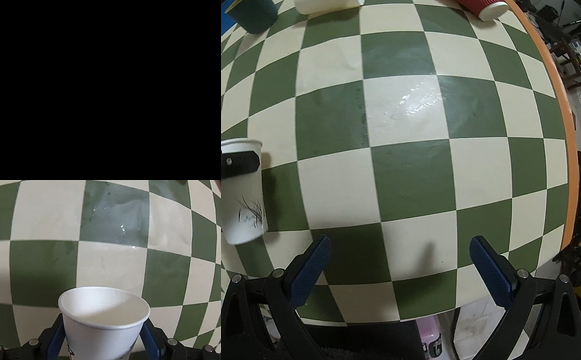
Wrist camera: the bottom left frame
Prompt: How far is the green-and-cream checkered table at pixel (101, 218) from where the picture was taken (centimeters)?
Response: approx. 13.5 centimeters

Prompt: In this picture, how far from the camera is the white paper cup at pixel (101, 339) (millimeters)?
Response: approx. 71 millimeters

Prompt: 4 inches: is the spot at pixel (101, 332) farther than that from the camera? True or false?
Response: false

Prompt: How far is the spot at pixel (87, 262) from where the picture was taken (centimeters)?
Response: approx. 13.7 centimeters

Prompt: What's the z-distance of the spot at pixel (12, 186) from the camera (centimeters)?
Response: approx. 10.3 centimeters

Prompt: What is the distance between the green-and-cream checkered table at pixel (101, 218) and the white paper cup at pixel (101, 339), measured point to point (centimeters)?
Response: approx. 11.4 centimeters

